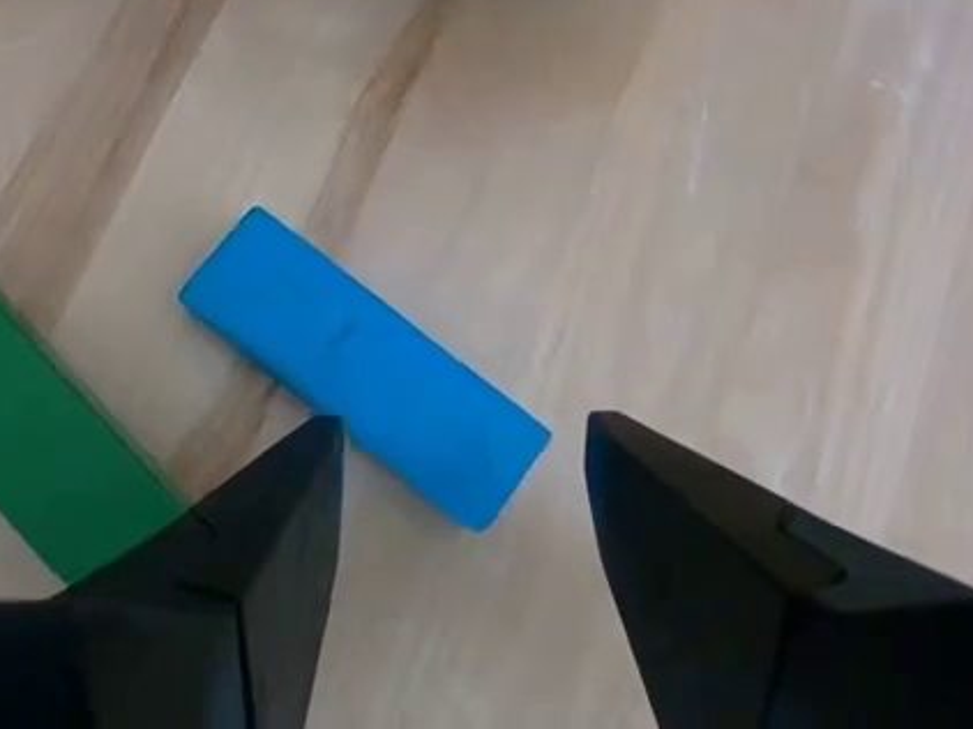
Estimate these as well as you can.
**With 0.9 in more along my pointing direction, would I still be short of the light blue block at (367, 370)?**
yes

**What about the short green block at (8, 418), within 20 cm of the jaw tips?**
yes

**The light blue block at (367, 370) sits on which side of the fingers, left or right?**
My answer: left.

